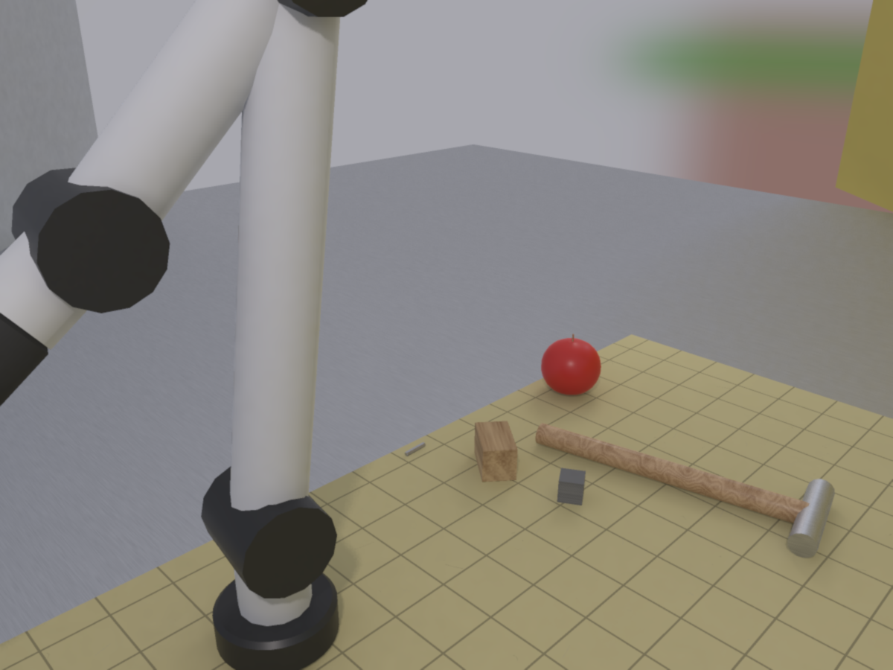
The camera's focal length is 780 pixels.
Looking at this photo, what's the depth of the block at (571, 486)? Answer: 81.5 cm
Looking at this photo, what's the depth of point (245, 491)? Answer: 57.0 cm
Looking at this photo, what's the depth of the hammer at (708, 485)? Answer: 82.3 cm
Looking at this photo, what's the depth of point (313, 592)? Answer: 64.6 cm
